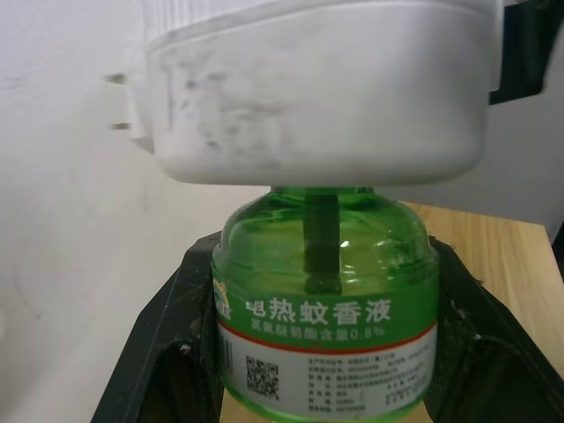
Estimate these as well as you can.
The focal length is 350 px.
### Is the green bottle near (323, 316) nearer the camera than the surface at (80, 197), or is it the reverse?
The nearer one is the green bottle near (323, 316).

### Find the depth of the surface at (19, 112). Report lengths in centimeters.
Depth: 14.7 cm.

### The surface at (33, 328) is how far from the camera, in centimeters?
Somewhere near 16.7 cm.

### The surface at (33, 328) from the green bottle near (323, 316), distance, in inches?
I'd say 6.8 in.

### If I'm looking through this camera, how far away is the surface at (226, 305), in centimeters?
Roughly 6.2 cm from the viewpoint.

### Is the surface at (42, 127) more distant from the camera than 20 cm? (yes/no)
No.

